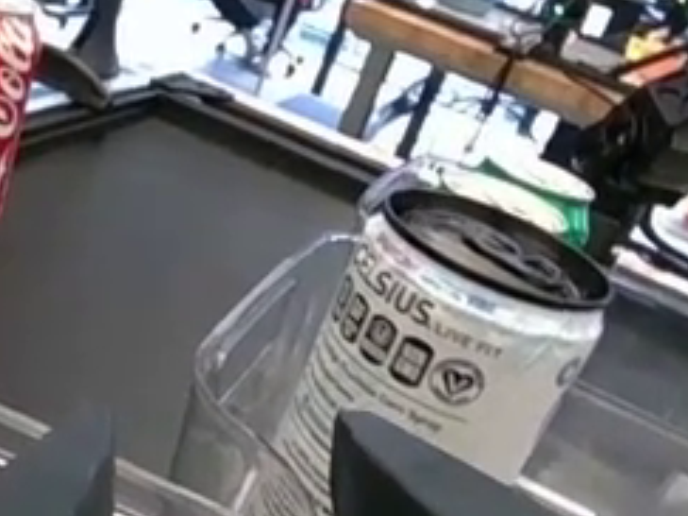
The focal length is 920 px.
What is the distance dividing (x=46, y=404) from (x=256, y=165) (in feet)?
1.39

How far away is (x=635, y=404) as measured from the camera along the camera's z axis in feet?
2.02

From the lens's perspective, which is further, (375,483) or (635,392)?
(635,392)

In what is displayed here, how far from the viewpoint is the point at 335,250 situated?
14.81 inches

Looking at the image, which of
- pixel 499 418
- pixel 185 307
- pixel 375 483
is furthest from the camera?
pixel 185 307

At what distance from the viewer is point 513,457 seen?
0.23 meters

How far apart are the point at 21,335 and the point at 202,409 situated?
22.2cm

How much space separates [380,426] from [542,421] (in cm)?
13.3

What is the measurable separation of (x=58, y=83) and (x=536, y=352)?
615 millimetres

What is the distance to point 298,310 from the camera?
344mm

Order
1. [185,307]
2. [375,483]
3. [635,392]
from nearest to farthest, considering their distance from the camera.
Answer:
1. [375,483]
2. [185,307]
3. [635,392]

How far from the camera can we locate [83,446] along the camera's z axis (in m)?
0.09

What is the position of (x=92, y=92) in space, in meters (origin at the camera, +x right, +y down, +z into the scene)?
(-0.207, -0.137, 0.735)

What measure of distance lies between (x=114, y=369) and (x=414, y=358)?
0.25 m

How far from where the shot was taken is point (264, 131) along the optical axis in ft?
2.91

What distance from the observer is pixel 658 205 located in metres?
0.74

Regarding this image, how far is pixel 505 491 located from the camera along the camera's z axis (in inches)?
3.38

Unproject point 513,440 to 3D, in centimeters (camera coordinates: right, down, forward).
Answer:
(3.8, 4.2, 22.4)

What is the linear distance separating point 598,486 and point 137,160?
40.1cm

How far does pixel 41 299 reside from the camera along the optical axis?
1.510 feet

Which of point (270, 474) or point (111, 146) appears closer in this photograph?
point (270, 474)

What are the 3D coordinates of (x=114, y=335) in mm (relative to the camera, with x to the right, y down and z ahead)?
(-117, 40, 456)

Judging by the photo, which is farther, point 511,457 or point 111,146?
point 111,146
